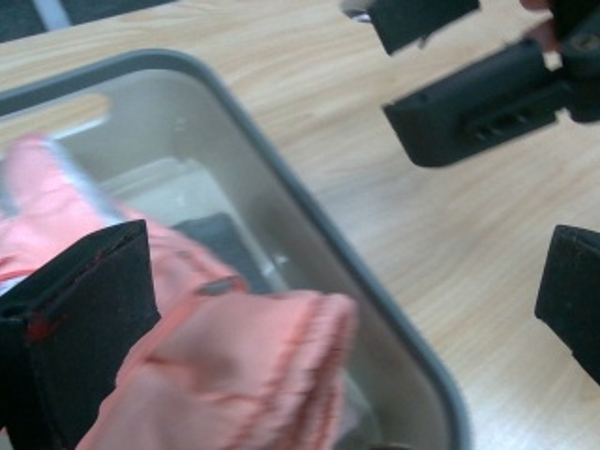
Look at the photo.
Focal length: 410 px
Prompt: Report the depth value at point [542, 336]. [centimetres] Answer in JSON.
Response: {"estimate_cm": 27}

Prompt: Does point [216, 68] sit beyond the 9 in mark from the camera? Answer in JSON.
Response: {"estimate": true}

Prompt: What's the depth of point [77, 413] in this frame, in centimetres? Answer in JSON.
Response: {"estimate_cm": 6}

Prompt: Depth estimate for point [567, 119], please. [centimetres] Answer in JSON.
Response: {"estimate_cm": 39}

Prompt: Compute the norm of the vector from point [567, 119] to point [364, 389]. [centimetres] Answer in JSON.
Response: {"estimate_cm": 34}

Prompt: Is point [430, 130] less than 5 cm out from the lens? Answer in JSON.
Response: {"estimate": false}

